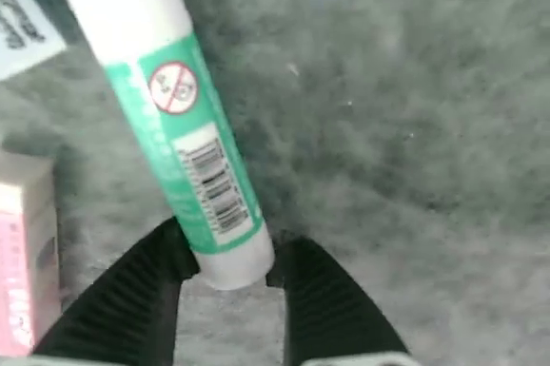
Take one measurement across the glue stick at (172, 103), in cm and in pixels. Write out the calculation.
Actual size ~ 2.0 cm
Edge pixels: (130, 124), (213, 84)
Size in the image = sqrt((213 - 130)**2 + (124 - 84)**2) = 92 px
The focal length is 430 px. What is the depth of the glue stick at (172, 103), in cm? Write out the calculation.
Distance = focal length * actual size / size in the image = 430 * 2.0 / 92 = 9.3 cm
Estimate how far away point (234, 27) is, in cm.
9.5
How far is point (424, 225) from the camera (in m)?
0.117
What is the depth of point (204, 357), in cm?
14.3
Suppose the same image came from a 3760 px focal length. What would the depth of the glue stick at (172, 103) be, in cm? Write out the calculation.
Distance = focal length * actual size / size in the image = 3760 * 2.0 / 92 = 81.7 cm
